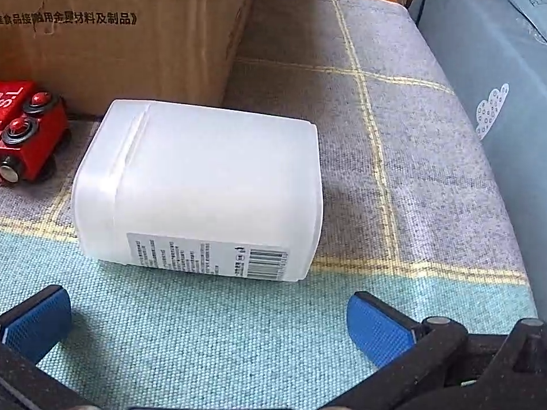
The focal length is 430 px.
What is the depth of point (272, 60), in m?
0.274
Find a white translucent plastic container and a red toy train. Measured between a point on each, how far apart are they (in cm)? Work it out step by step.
White translucent plastic container: pixel (200, 189), depth ≈ 13.8 cm
Red toy train: pixel (15, 127), depth ≈ 17.4 cm
Offset across the image ≈ 8.8 cm
Depth offset = 17.4 - 13.8 = 3.6 cm
Straight-line distance = sqrt(offset across the image^2 + depth offset^2) = sqrt(8.8^2 + 3.6^2) = 9.5 cm
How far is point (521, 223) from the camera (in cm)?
53.4
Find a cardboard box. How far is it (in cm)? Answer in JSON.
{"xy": [95, 41], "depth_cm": 18.4}
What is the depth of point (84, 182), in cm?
13.9
